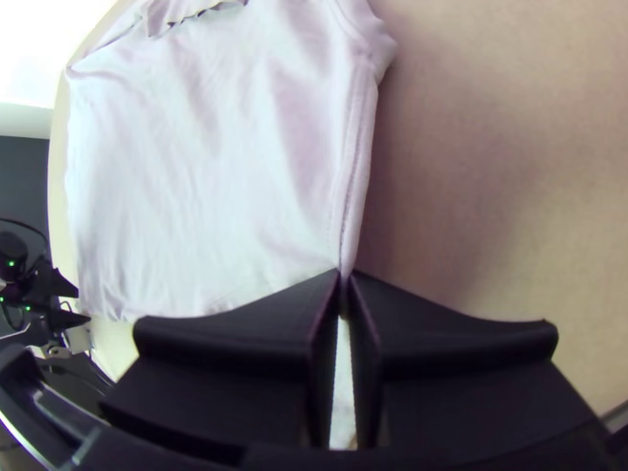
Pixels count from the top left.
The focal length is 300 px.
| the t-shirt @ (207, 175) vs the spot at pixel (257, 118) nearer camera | the spot at pixel (257, 118) |
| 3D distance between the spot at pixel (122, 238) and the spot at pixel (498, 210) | 0.396 meters |
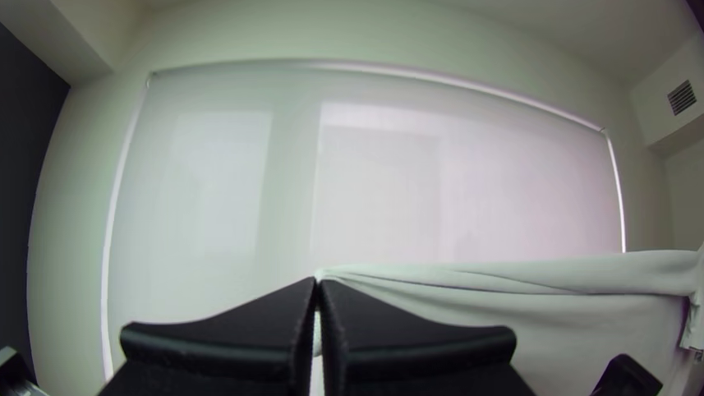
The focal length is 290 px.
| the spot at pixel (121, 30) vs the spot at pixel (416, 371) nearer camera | the spot at pixel (416, 371) |
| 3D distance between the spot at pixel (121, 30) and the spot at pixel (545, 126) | 1.634 meters |
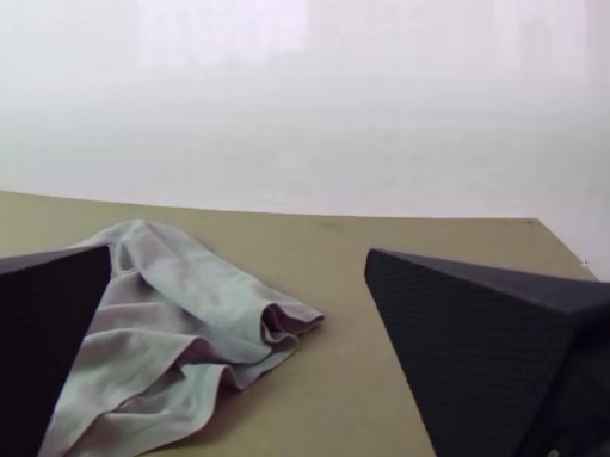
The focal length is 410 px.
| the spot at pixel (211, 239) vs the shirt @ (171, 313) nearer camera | the shirt @ (171, 313) |
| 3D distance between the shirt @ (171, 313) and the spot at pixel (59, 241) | 0.258 meters |
